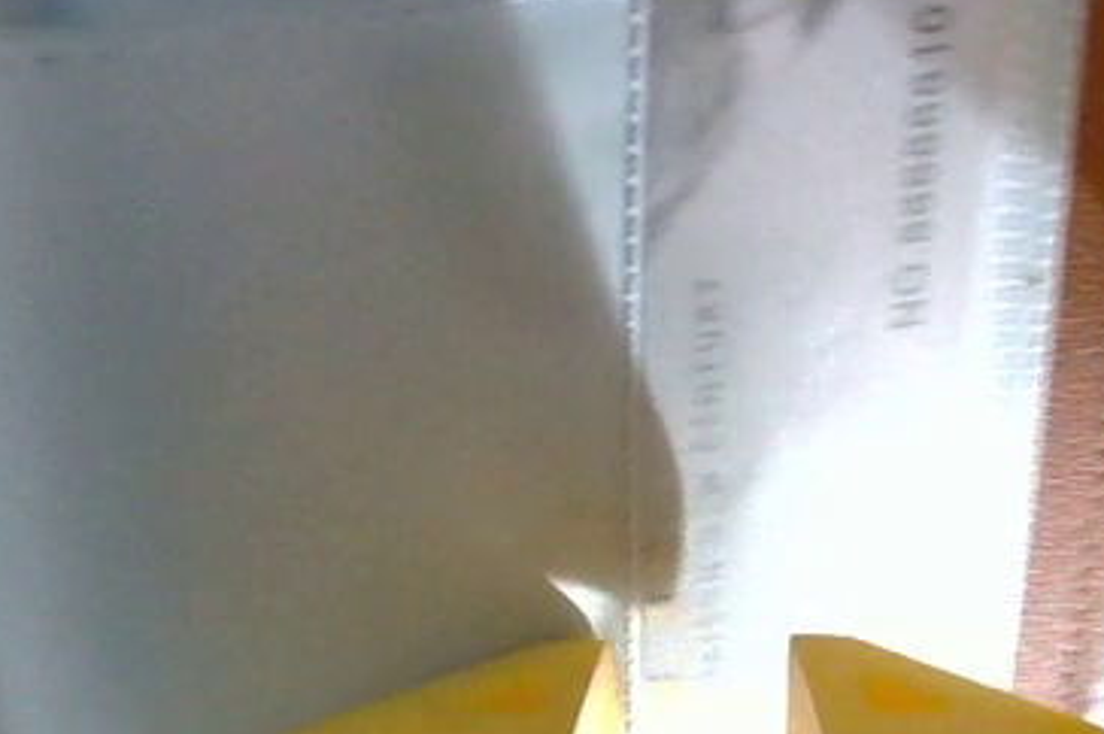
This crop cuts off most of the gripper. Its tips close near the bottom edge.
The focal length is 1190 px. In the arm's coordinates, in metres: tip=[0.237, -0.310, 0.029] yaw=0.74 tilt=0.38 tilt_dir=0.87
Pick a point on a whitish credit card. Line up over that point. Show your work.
Whitish credit card: at (878, 222)
Going straight down, the gripper lands at: (658, 632)
Gap right in the picture ≈ 0.017 m
Gap up in the picture ≈ 0.035 m
Picture right, in the arm's axes = (cos(yaw), sin(yaw)) = (cos(0.74), sin(0.74)) = (0.738, 0.674)
Picture up, in the arm's axes = (-sin(yaw), cos(yaw)) = (-0.674, 0.738)
Move = gap right · picture right + gap up · picture up = 0.017 · (0.738, 0.674) + 0.035 · (-0.674, 0.738) = (-0.011, 0.037) m
Goal = tip + move = (0.237, -0.310) + (-0.011, 0.037) = (0.226, -0.273) m
Length of the move = √((-0.011)² + 0.037²) = 0.039 m
Lined up already (within 0.02 m)? 0.039 ≥ 0.02, so no
